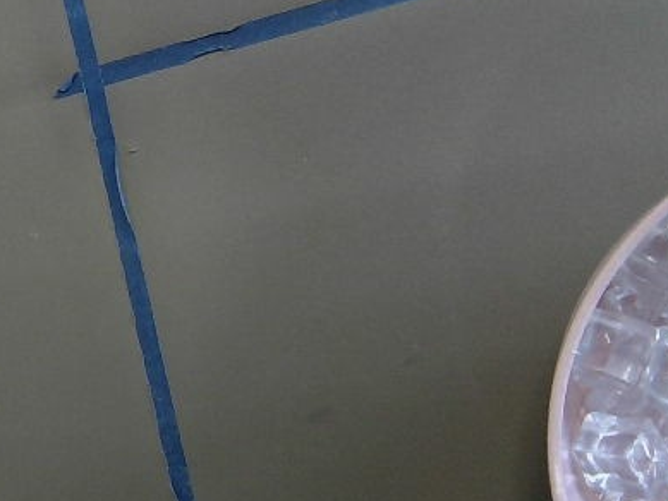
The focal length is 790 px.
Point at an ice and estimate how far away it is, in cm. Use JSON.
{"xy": [615, 344], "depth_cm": 27.7}
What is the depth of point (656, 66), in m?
0.313
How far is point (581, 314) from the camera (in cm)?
23.5
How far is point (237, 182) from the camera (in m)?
0.355
